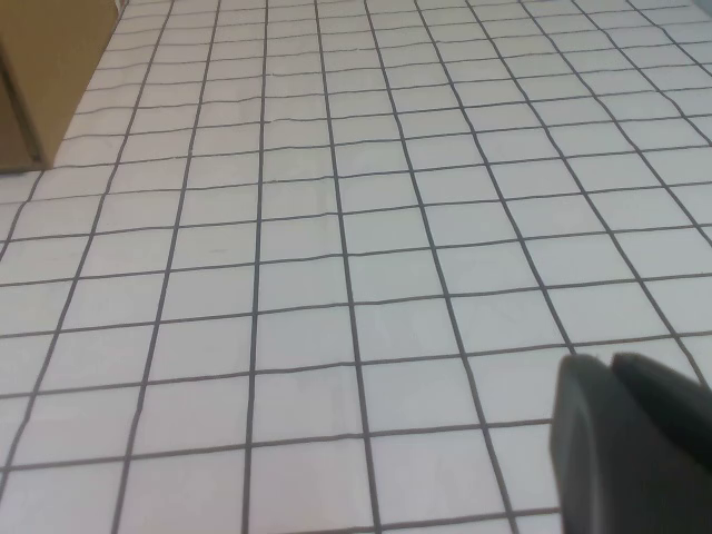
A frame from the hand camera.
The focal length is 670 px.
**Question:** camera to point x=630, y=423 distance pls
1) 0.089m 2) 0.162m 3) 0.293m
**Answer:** 1)

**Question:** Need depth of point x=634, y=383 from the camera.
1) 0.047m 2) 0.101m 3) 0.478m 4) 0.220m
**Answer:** 2)

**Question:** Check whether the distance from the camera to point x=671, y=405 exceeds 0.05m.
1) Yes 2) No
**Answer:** 1)

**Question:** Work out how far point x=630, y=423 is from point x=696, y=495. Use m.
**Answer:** 0.017m.

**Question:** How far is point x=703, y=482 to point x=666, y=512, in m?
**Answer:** 0.009m.

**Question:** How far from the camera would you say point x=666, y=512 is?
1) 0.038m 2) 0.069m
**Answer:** 2)

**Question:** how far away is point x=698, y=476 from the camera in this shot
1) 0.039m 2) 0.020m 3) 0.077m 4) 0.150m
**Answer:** 3)

